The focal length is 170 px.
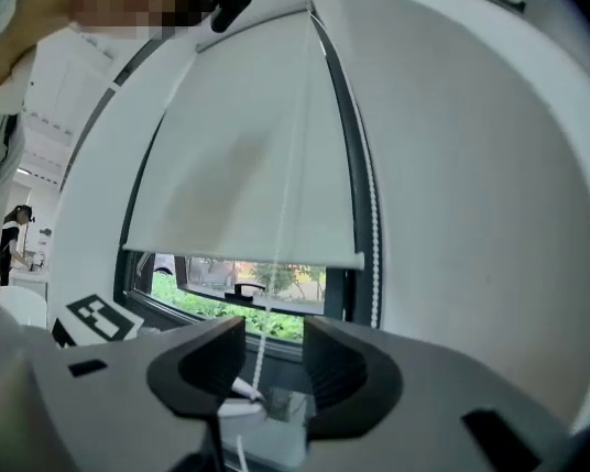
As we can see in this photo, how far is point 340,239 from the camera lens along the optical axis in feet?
0.828

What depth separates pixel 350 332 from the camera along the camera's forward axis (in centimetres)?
7.9

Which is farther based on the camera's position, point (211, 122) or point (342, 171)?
point (211, 122)

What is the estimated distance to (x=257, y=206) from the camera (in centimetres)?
30.5

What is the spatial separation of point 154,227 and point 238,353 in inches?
19.35

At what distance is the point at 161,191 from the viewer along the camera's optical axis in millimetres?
407

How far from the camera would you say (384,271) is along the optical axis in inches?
8.29

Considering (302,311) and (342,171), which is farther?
(302,311)

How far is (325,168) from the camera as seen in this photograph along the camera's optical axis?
28.3cm

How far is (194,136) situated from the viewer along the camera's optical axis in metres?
0.405

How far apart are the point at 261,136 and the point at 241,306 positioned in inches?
21.53

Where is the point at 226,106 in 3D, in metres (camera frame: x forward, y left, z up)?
(0.391, 0.194, 0.390)

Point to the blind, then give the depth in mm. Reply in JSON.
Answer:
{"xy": [251, 154], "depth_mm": 332}

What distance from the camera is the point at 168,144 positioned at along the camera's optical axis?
17.45 inches

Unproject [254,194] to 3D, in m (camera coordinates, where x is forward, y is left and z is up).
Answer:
(0.311, 0.078, 0.082)

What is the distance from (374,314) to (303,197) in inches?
8.31

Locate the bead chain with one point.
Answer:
(264, 333)

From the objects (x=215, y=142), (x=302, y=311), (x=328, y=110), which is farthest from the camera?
(x=302, y=311)

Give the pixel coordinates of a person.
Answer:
(17, 236)

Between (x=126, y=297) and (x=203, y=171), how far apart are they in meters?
0.541
